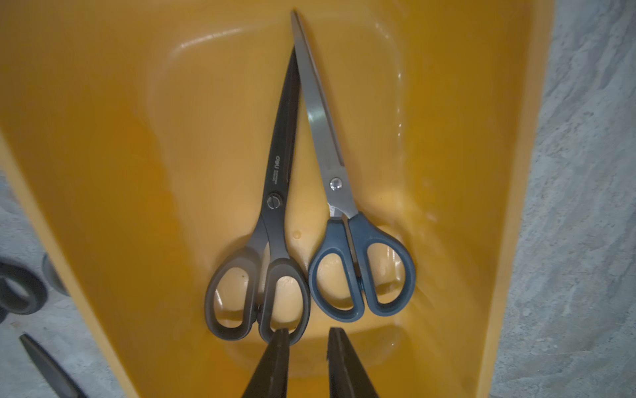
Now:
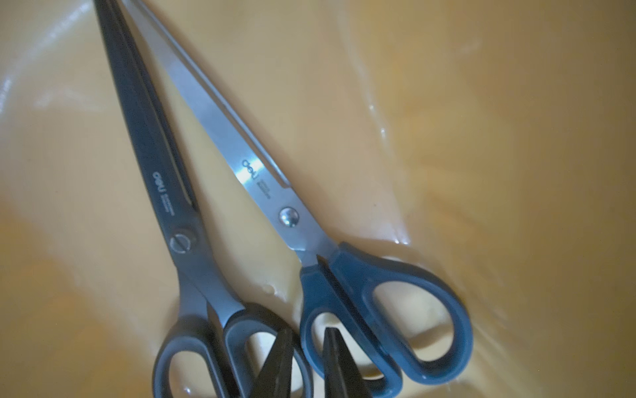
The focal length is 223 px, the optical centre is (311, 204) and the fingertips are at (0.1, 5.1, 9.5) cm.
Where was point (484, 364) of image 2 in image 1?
[416, 312]
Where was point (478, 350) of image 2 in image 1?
[414, 301]
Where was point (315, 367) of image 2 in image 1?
[313, 294]
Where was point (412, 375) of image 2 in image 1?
[371, 307]
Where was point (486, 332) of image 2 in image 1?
[421, 288]
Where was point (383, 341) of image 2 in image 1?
[364, 280]
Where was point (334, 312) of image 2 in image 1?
[340, 254]
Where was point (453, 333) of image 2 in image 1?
[403, 287]
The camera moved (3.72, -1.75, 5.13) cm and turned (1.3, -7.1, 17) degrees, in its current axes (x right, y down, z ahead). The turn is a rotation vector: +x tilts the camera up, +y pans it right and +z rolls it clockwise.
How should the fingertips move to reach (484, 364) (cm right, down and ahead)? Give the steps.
In image 1: (416, 312)
Lens distortion: small
With the camera's turn undone = (416, 312) rotated by (-1.3, 7.1, -17) degrees = (484, 284)
Disparity in y = 284 − 364 = -80 px
Pixels from centre = 284 − 204 = 80 px
Depth = (focal length × move down − pixels from centre × move ahead) / disparity = (223 × (-1.75) − 80 × 5.13) / (-80) = (-390.25 − 410.4) / (-80) = -800.65 / (-80) = 10.0 cm
Right of the camera ≈ 7.8 cm
Down from the camera ≈ 6.7 cm
From the fingertips = (right, down, depth) − fingertips = (7.8, 6.7, 10.0) − (0.1, 5.1, 9.5) = (7.7, 1.6, 0.5) cm
Between the fingers? no
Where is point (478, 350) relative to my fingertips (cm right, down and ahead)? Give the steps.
In image 1: (414, 301)
Lens distortion: small
With the camera's turn undone = (414, 301) rotated by (-1.3, 7.1, -17) degrees = (478, 273)
Disparity in y = 273 − 350 = -77 px
Pixels from centre = 273 − 204 = 69 px
Depth = (focal length × move down − pixels from centre × move ahead) / disparity = (223 × (-1.75) − 69 × 5.13) / (-77) = (-390.25 − 353.97) / (-77) = -744.22 / (-77) = 9.7 cm
Right of the camera ≈ 7.3 cm
Down from the camera ≈ 5.9 cm
From the fingertips = (right, down, depth) − fingertips = (7.3, 5.9, 9.7) − (0.1, 5.1, 9.5) = (7.2, 0.8, 0.2) cm
Between the fingers? no
